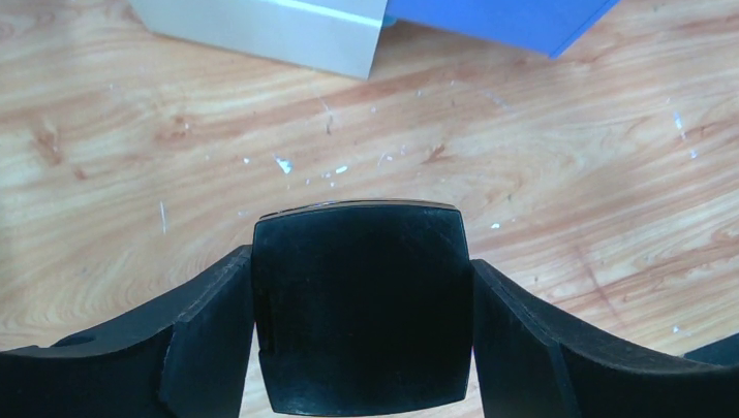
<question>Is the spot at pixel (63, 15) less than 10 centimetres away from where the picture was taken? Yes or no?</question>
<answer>No</answer>
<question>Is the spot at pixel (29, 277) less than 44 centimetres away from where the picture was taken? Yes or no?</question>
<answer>Yes</answer>
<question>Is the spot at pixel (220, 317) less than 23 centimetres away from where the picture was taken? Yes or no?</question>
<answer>Yes</answer>
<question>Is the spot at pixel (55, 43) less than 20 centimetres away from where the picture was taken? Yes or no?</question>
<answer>No</answer>
